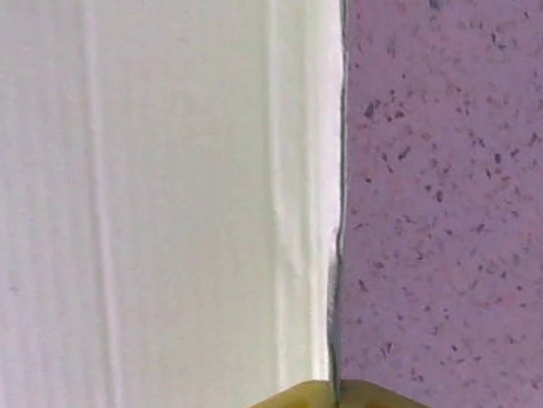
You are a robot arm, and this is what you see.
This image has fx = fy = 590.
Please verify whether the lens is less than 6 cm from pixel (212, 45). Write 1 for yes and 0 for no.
0
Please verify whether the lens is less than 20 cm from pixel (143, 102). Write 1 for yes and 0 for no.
1
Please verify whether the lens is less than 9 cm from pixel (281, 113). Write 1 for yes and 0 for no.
0
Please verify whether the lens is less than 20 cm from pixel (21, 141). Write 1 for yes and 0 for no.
1
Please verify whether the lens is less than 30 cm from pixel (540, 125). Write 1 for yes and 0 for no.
1
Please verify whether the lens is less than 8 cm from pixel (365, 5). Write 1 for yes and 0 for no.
0
